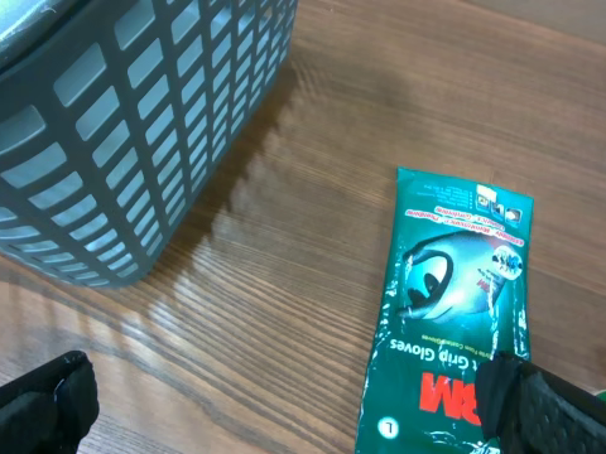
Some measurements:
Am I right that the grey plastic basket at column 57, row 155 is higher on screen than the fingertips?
Yes
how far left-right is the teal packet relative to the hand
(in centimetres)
Right by 14 centimetres
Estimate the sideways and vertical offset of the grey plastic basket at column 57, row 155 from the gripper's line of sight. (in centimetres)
Left by 10 centimetres, up by 2 centimetres
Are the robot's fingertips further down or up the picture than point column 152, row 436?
Up
